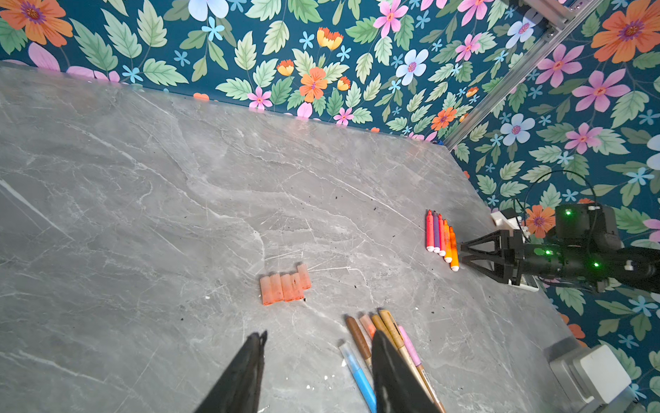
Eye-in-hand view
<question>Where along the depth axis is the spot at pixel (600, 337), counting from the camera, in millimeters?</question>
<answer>approximately 618 mm</answer>
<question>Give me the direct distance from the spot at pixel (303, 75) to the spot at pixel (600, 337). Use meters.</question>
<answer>approximately 0.957 m</answer>
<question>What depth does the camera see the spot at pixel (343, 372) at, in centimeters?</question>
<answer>approximately 33.1 cm</answer>
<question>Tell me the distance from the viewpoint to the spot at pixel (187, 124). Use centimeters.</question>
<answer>approximately 45.3 cm</answer>
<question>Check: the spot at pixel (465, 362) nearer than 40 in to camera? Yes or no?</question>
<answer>yes</answer>
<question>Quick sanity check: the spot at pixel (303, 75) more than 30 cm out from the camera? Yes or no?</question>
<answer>yes</answer>
